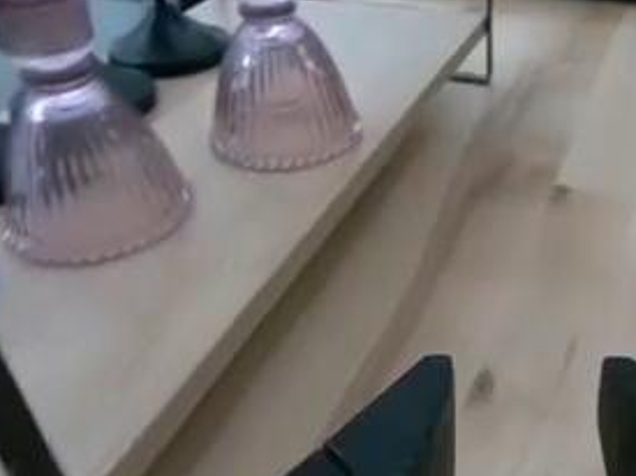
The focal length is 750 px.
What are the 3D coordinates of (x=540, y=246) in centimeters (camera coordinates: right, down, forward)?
(10.5, 0.4, 34.4)

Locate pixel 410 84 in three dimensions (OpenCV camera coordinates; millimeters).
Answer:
(50, -82, 401)

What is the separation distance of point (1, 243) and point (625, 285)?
25.2cm

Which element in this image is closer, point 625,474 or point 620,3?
point 625,474

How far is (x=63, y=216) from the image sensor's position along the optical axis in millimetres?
284

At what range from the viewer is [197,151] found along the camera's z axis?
1.171 feet

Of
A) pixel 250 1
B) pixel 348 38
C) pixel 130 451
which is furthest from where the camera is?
pixel 348 38

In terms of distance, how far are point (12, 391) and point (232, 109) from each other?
19.3cm

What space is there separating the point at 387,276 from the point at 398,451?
0.864ft

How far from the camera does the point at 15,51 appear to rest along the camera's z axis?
270 mm

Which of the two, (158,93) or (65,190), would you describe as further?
(158,93)

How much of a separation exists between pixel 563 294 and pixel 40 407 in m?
0.203

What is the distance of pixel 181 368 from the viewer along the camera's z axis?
23.6 cm

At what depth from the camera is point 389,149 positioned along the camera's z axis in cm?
36.0

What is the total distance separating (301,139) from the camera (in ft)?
1.091

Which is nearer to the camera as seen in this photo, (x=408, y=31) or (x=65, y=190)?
(x=65, y=190)

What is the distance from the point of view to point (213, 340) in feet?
0.802

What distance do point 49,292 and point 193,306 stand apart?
0.052 m

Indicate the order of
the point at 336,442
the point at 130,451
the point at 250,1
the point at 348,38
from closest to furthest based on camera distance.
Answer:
the point at 336,442, the point at 130,451, the point at 250,1, the point at 348,38

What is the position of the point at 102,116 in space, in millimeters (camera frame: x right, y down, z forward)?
(-74, -43, 286)

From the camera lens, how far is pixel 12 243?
0.980ft

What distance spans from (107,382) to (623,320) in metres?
0.196

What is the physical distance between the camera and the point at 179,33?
0.443m
